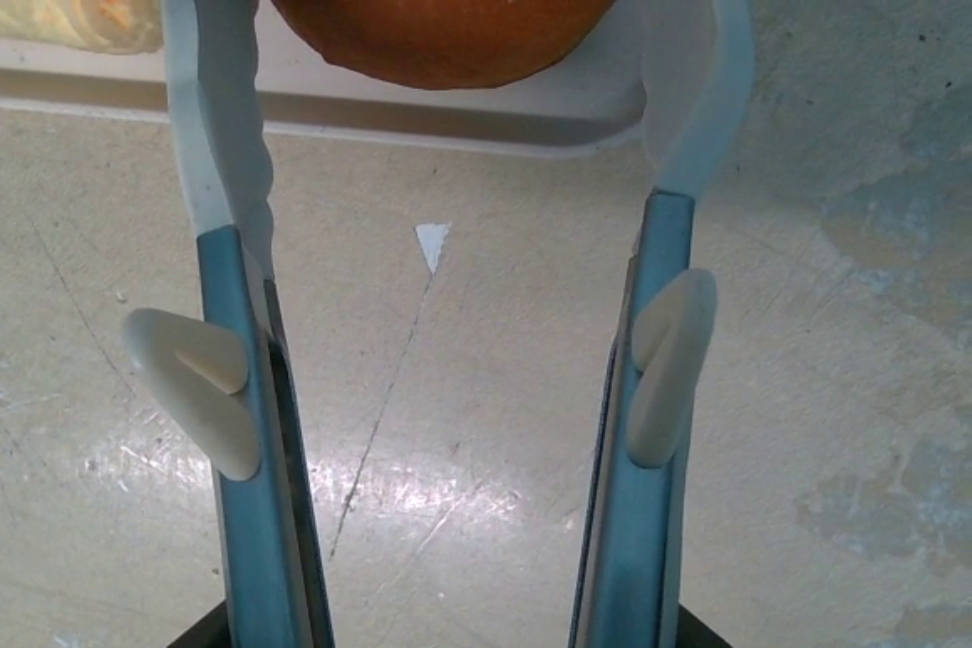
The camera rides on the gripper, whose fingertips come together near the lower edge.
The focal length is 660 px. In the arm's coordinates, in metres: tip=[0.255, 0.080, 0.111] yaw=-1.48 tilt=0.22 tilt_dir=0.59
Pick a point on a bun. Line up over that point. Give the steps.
Bun: at (436, 34)
Going straight down, the gripper lands at: (484, 404)
Error right in the image ~ -0.005 m
Error up in the image ~ 0.087 m
Image right, in the arm's axes = (cos(yaw), sin(yaw)) = (cos(-1.48), sin(-1.48)) = (0.091, -0.996)
Image up, in the arm's axes = (-sin(yaw), cos(yaw)) = (0.996, 0.091)
Move = error right * image right + error up * image up = -0.005 * (0.091, -0.996) + 0.087 * (0.996, 0.091) = (0.086, 0.013) m
Target = tip + move = (0.255, 0.080) + (0.086, 0.013) = (0.341, 0.093) m
Length of the move = sqrt(0.086**2 + 0.013**2) = 0.087 m
Lined up to begin with (within 0.02 m)? 0.087 >= 0.02, so no
